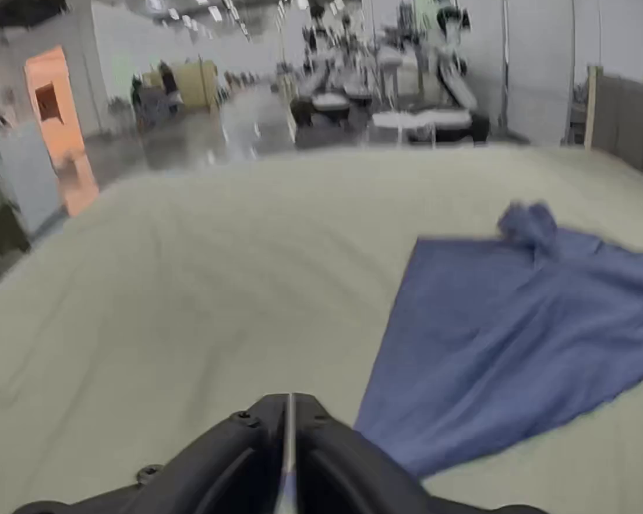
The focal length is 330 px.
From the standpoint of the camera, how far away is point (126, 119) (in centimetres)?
570.1

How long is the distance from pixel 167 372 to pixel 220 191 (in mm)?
542

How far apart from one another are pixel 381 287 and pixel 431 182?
16.40 inches

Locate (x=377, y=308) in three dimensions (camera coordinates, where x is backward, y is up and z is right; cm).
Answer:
(-37.8, -5.9, 6.5)

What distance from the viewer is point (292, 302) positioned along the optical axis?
396 millimetres

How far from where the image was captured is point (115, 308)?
0.40m

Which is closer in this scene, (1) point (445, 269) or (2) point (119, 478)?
(2) point (119, 478)

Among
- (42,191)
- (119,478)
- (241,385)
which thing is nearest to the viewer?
(119,478)

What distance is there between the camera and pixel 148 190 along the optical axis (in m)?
0.84

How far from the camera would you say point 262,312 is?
0.38 m

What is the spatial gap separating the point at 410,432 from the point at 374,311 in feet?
0.50

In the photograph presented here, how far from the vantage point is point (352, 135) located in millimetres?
3348

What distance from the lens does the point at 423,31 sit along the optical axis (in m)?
2.03

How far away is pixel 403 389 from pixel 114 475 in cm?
26.7

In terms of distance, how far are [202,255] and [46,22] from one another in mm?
8154

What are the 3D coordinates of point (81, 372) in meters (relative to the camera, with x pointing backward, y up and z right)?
(-0.299, -0.136, -0.273)

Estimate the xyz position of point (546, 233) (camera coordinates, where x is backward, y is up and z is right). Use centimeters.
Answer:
(-48.4, 3.8, 38.3)

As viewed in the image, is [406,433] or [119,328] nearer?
[406,433]

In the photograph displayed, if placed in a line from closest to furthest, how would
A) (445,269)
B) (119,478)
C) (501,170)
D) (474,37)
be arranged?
(119,478) → (445,269) → (501,170) → (474,37)

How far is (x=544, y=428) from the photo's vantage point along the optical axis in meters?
0.22

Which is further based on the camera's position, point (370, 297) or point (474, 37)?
point (474, 37)

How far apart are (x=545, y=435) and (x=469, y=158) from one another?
2.744 ft

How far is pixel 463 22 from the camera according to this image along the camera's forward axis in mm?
1997
